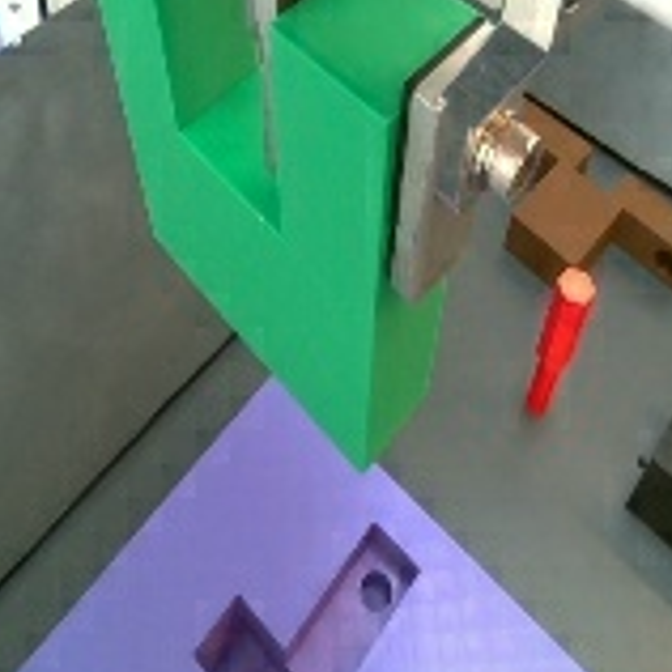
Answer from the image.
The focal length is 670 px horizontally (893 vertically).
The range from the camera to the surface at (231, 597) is 36 centimeters.
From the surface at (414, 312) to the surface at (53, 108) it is 34 centimeters.
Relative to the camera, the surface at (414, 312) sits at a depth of 17 centimeters.
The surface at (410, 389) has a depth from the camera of 20 centimeters.
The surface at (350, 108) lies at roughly 13 centimeters from the camera.
